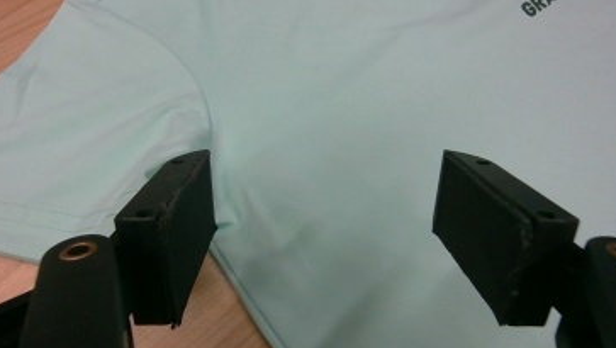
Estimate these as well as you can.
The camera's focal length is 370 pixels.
Measured in 3D, the distance from pixel (380, 201) to the mint-green printed T-shirt at (343, 99) is 5.3 cm.
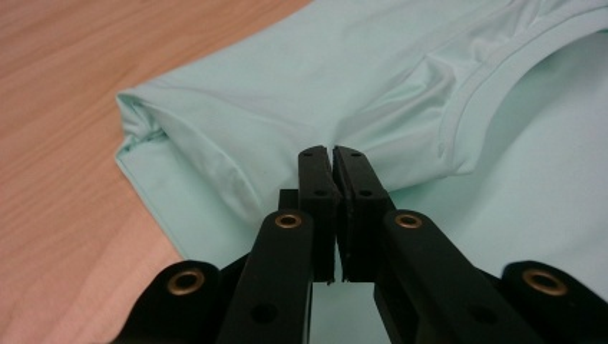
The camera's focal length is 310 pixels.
Measured in 3D, the distance from pixel (389, 290) to pixel (267, 62) is 17.0 cm.
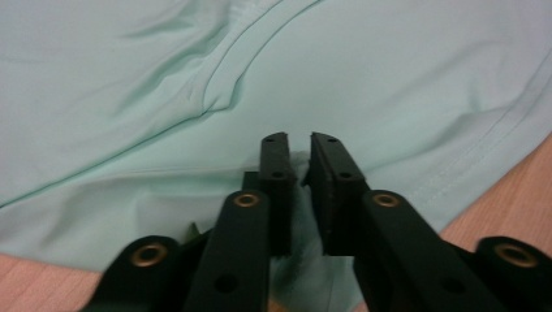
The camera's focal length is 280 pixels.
Measured in 3D, the distance from pixel (205, 133) to pixel (499, 40) is 14.4 cm.
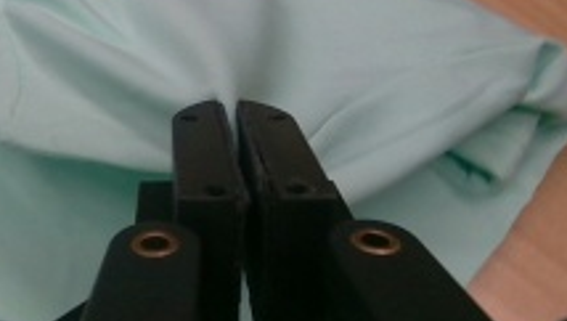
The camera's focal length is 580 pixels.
Measured in 3D, the distance from pixel (205, 218) to pixel (422, 194) is 12.6 cm.
